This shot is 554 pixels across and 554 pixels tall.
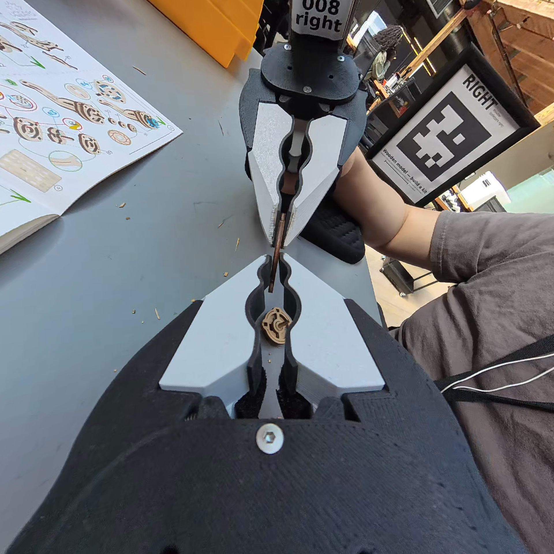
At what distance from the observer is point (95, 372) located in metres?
0.113

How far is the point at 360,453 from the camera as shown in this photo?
48 mm

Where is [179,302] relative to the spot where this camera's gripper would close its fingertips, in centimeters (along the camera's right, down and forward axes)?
(-6.4, 3.1, 0.2)

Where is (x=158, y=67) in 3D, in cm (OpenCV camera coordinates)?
(-13.0, -23.1, 25.7)

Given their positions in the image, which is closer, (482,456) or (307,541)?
(307,541)

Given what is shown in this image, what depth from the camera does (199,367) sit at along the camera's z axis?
69mm

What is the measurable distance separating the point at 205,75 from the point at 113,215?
28.2 centimetres

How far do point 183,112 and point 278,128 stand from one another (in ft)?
0.506

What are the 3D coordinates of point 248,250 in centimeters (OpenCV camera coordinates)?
(-2.7, -2.5, 21.7)

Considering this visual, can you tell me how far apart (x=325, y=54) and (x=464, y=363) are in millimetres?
373

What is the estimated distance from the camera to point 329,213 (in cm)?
32.0

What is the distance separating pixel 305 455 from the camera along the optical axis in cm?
4.7

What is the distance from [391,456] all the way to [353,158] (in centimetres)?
32.4

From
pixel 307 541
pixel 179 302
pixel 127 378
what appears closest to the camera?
pixel 307 541

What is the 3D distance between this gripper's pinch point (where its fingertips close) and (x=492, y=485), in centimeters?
33.1

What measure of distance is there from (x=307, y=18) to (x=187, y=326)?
8.56 inches

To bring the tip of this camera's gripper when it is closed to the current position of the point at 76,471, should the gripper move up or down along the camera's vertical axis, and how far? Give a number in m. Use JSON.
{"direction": "down", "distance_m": 0.055}

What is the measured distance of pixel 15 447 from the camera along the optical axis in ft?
0.293

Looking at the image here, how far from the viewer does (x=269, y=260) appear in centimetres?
12.5

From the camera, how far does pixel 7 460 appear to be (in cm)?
8.7

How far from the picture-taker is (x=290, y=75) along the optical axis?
16.6 centimetres

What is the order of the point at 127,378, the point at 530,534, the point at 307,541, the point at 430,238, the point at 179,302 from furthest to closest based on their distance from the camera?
the point at 430,238, the point at 530,534, the point at 179,302, the point at 127,378, the point at 307,541

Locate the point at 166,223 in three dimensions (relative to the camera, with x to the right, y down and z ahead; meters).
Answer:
(-0.084, -0.040, 0.176)

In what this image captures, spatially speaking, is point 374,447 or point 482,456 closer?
point 374,447

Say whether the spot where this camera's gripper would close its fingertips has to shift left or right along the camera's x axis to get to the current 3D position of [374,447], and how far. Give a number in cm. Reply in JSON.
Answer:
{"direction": "right", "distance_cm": 2.1}

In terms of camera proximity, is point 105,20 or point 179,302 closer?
point 179,302

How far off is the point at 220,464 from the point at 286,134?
0.175 metres
